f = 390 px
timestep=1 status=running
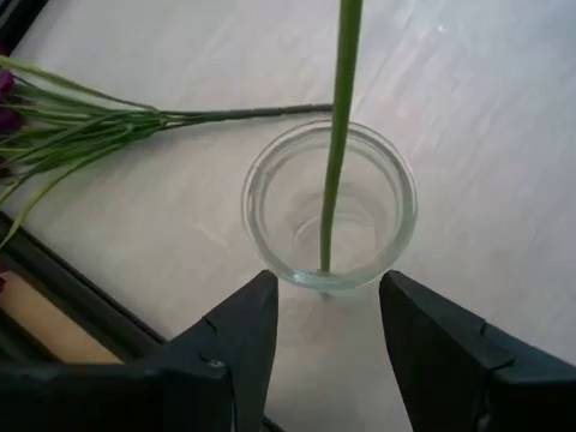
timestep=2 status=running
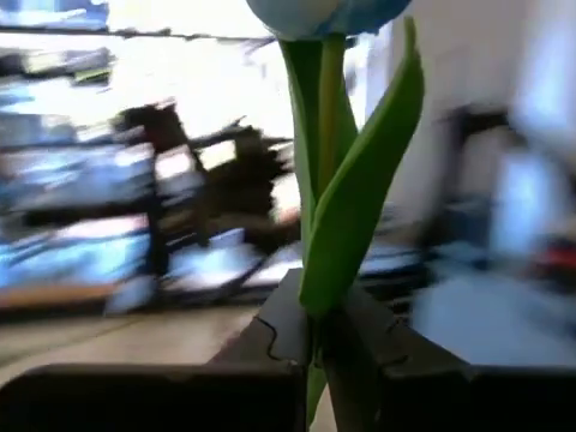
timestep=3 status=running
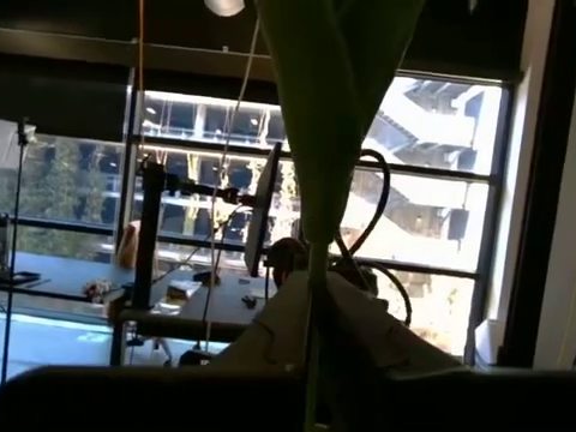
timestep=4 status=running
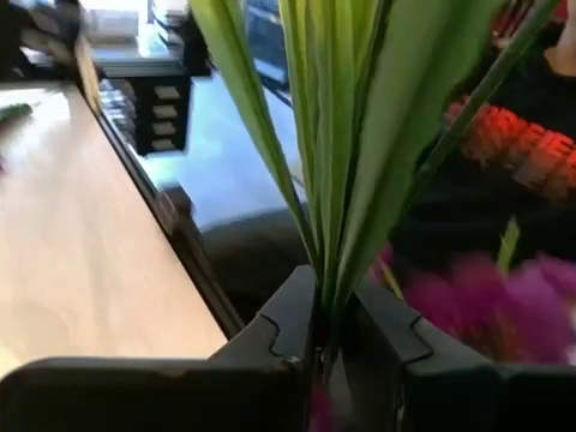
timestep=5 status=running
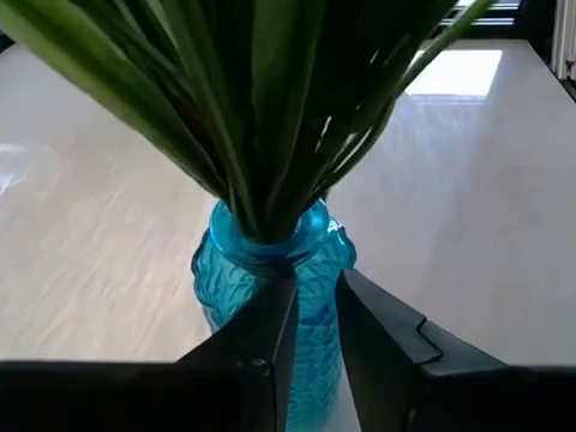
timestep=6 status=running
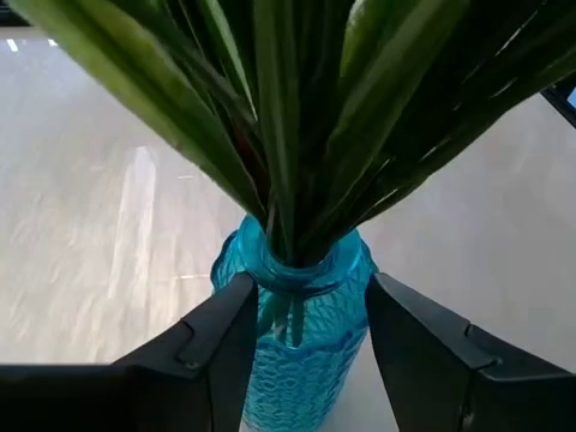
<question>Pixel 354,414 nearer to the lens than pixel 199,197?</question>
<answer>Yes</answer>
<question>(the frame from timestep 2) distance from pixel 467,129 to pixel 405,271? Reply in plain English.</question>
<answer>Roughly 289.6 cm.</answer>
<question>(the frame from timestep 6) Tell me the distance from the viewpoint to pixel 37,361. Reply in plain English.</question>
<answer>21.8 cm from the camera.</answer>
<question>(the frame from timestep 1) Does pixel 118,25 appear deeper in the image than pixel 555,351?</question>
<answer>Yes</answer>
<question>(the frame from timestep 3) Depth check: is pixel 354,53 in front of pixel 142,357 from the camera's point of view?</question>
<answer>Yes</answer>
